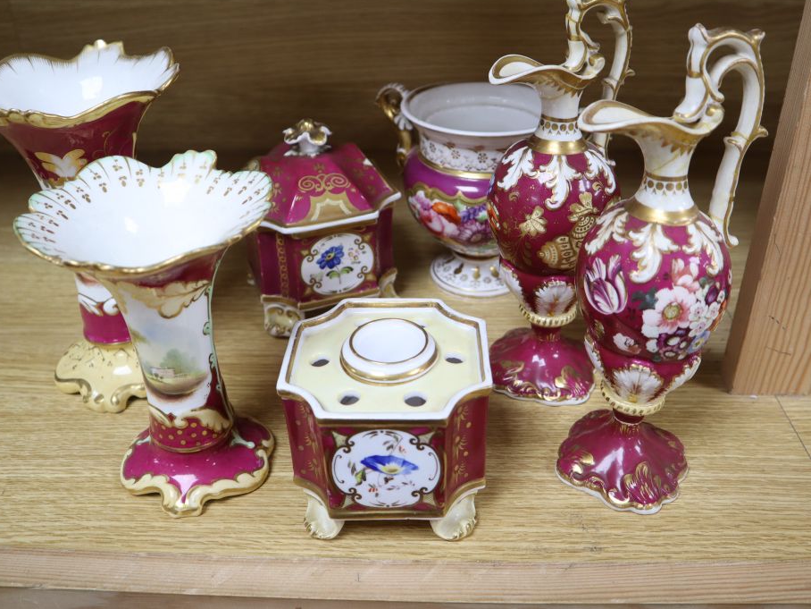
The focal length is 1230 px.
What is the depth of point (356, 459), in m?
0.53
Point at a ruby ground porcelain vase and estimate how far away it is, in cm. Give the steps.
Pixel: (656, 279)
Opposite edges: (610, 504), (714, 32)
Span in the image = √((714 − 610)² + (504 − 32)²) = 483 px
True span ≈ 20.4 cm
Distance from the camera = focal length × true span / span in the image = 1230 × 20.4 / 483 = 52.0 cm
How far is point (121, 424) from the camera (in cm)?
62.7
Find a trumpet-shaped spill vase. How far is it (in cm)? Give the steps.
Pixel: (55, 156)
Opposite edges: (58, 60), (109, 411)
Span in the image = √((109 − 58)² + (411 − 60)²) = 355 px
True span ≈ 18.3 cm
Distance from the camera = focal length × true span / span in the image = 1230 × 18.3 / 355 = 63.4 cm
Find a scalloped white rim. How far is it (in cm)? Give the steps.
Pixel: (143, 213)
Opposite edges: (16, 231), (270, 193)
Span in the image = √((270 − 16)² + (231 − 193)²) = 257 px
True span ≈ 11.7 cm
Distance from the camera = focal length × true span / span in the image = 1230 × 11.7 / 257 = 56.0 cm
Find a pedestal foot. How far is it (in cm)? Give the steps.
Pixel: (199, 469)
Opposite edges: (122, 482), (271, 452)
Span in the image = √((271 − 122)² + (482 − 452)²) = 152 px
True span ≈ 7.2 cm
Distance from the camera = focal length × true span / span in the image = 1230 × 7.2 / 152 = 58.3 cm
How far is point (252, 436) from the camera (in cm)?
60.1
